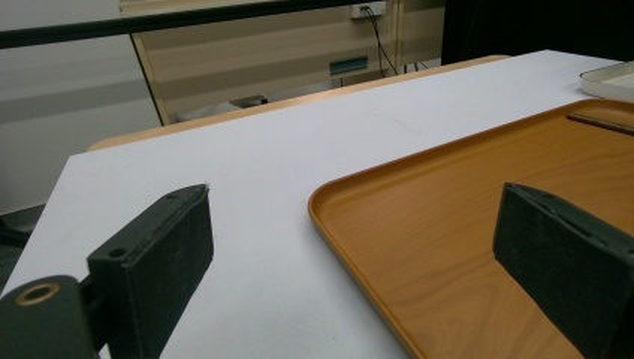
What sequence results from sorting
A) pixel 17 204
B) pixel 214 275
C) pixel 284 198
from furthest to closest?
1. pixel 17 204
2. pixel 284 198
3. pixel 214 275

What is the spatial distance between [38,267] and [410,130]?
34.8cm

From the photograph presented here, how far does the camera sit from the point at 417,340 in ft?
0.52

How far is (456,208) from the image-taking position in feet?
0.78

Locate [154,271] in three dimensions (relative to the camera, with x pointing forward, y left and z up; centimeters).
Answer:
(6.8, 3.4, -1.9)

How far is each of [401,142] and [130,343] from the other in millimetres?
311

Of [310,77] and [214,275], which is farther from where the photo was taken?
[310,77]

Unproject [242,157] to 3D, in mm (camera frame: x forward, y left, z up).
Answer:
(340, 78, 23)

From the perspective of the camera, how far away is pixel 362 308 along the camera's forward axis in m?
0.18

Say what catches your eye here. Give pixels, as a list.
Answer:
- white dish (609,78)

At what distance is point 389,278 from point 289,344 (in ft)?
0.22

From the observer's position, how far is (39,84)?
1.09 metres

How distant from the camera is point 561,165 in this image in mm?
274

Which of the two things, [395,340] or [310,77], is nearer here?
[395,340]

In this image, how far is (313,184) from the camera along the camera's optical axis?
28.6 cm

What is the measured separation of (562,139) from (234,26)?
1.26m

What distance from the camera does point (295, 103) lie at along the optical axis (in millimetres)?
525

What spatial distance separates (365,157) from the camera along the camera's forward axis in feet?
1.05
